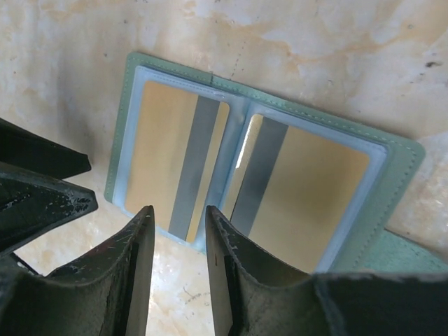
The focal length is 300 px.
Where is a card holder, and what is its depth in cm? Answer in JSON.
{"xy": [302, 173], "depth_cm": 13.7}
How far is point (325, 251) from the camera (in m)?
0.14
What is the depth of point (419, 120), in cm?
12.2
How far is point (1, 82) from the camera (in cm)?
26.6
